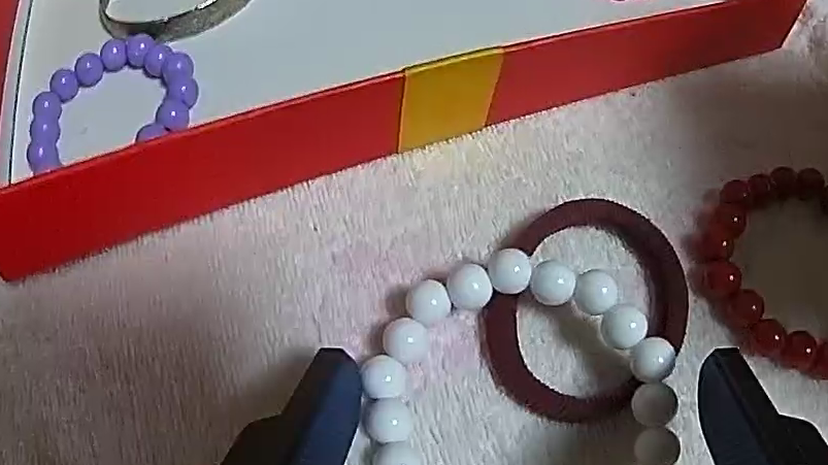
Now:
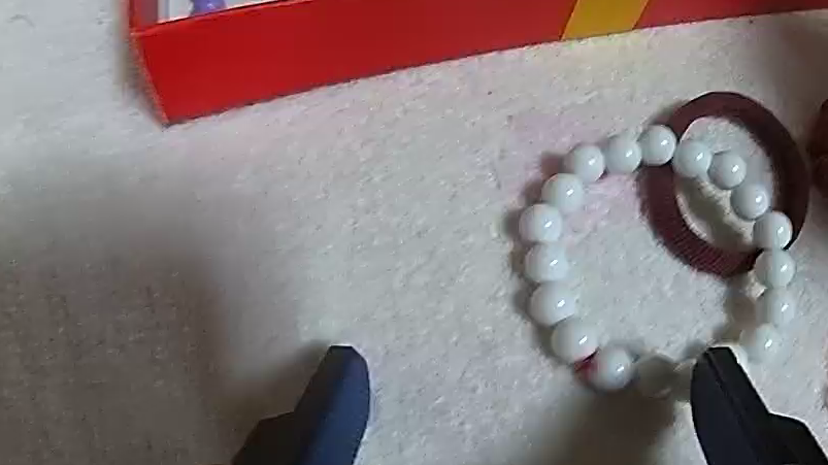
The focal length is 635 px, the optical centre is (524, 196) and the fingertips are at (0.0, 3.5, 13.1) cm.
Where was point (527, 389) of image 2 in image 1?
out of view
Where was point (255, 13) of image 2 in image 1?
[60, 178]
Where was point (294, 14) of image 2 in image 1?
[102, 172]
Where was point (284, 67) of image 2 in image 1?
[101, 223]
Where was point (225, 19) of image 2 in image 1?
[30, 188]
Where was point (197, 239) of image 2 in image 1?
[38, 406]
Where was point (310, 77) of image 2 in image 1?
[135, 226]
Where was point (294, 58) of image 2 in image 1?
[113, 210]
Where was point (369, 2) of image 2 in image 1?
[181, 146]
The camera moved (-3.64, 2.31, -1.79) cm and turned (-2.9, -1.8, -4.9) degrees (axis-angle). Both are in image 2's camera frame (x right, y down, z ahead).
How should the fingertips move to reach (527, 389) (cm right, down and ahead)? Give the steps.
Match in image 1: out of view, so can't triangulate
Depth: about 12.7 cm
Right of the camera = (x - centre x) * depth / focal length = (527 - 524) * 12.7 / 635 = 0.1 cm
Down from the camera = (y - centre y) * depth / focal length = (389 - 196) * 12.7 / 635 = 3.9 cm
From the fingertips = (right, down, depth) - fingertips = (0.1, 3.9, 12.7) - (0.0, 3.5, 13.1) = (0.1, 0.4, -0.4) cm
Between the fingers? yes
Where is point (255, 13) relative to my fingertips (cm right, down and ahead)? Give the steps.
Match in image 1: (60, 178)
Lens distortion: too large to triangulate
Depth: about 12.6 cm
Right of the camera: about -5.9 cm
Down from the camera: about -4.0 cm
From the fingertips = (right, down, depth) - fingertips = (-5.9, -4.0, 12.6) - (0.0, 3.5, 13.1) = (-5.9, -7.5, -0.5) cm
Between the fingers? no
